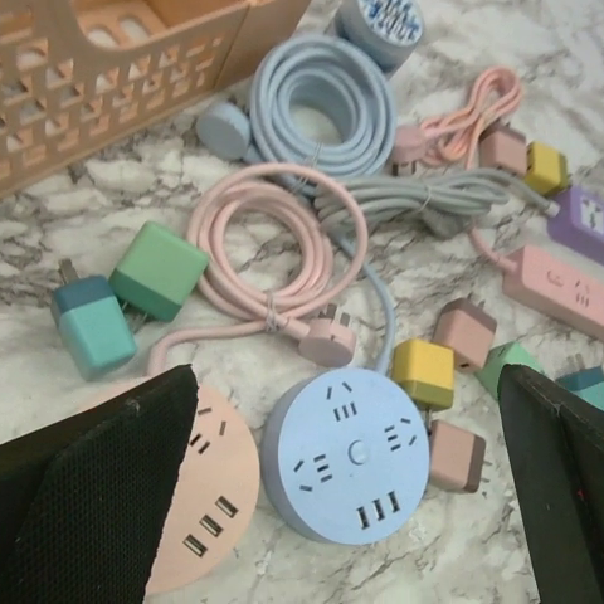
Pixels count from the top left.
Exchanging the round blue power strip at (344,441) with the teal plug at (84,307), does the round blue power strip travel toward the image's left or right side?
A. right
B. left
B.

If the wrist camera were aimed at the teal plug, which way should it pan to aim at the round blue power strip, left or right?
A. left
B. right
B.

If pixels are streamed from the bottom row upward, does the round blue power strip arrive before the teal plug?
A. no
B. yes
B.

